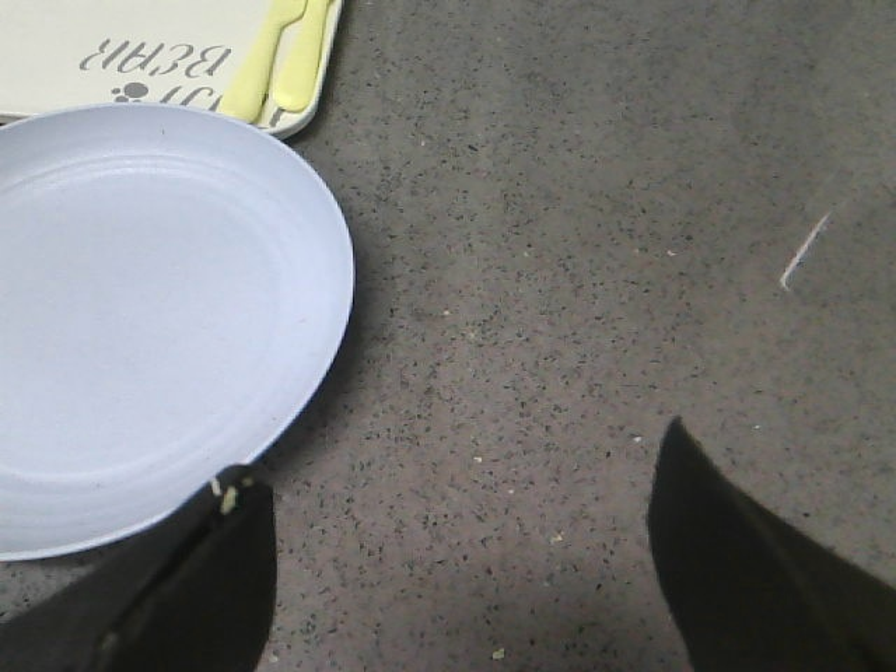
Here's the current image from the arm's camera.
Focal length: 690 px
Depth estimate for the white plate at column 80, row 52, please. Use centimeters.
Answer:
around 41.3 cm
